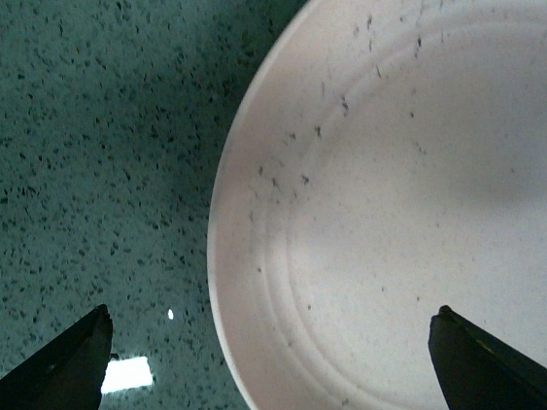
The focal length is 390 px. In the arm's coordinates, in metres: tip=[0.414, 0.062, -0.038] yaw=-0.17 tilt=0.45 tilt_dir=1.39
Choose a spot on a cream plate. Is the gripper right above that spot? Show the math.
Cream plate: at (379, 196)
Going straight down, the gripper lands at: (257, 289)
Offset right in the picture ≈ 0.048 m
Offset up in the picture ≈ 0.036 m
Picture right, in the arm's axes = (cos(yaw), sin(yaw)) = (cos(-0.17), sin(-0.17)) = (0.986, -0.169)
Picture up, in the arm's axes = (-sin(yaw), cos(yaw)) = (0.169, 0.986)
Move = offset right · picture right + offset up · picture up = 0.048 · (0.986, -0.169) + 0.036 · (0.169, 0.986) = (0.053, 0.027) m
Target = tip + move = (0.414, 0.062) + (0.053, 0.027) = (0.467, 0.089) m
Distance to move = √(0.053² + 0.027²) = 0.059 m
Lined up (within 0.02 m)? 0.059 ≥ 0.02, so no
